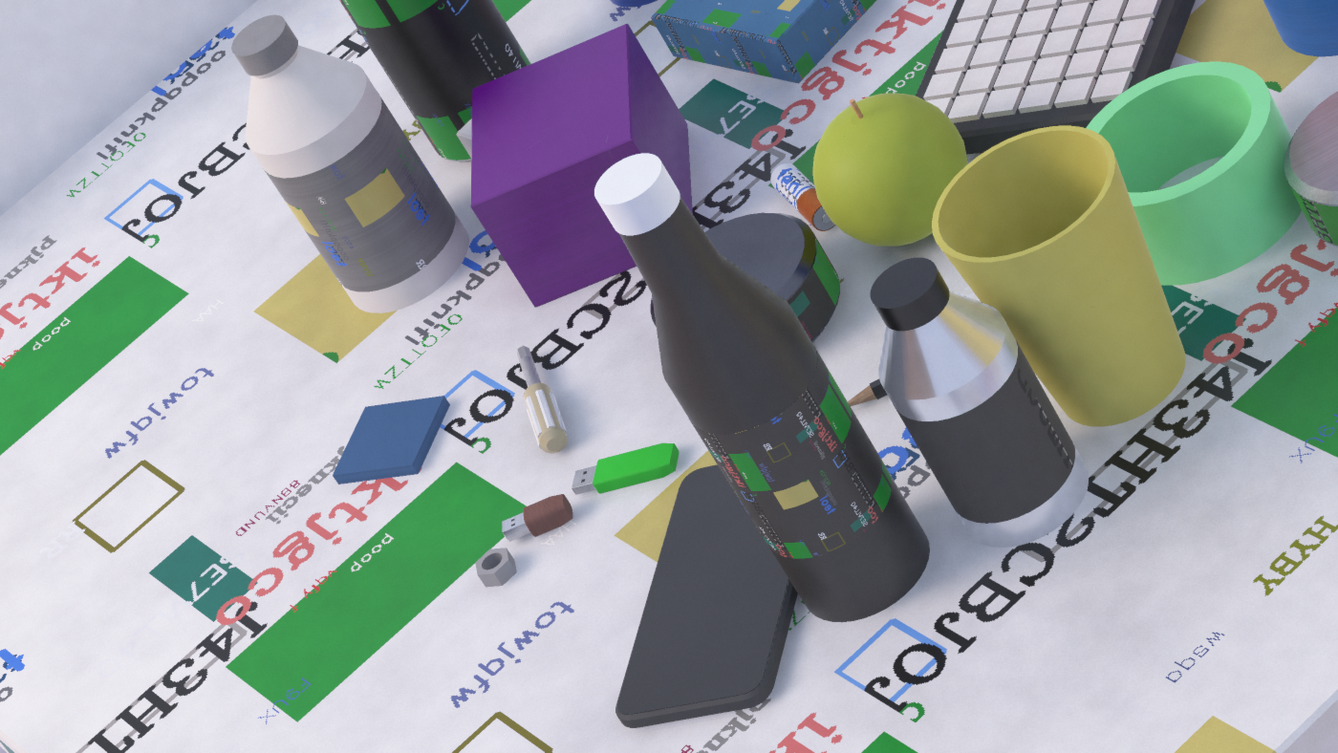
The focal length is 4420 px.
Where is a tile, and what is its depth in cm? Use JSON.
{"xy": [391, 440], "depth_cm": 211.9}
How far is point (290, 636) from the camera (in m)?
2.051
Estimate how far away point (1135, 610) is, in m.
1.799
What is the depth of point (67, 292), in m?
2.372
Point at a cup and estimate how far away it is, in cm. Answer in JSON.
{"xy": [1066, 270], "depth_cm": 182.6}
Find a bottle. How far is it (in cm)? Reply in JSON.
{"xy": [347, 171], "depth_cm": 216.1}
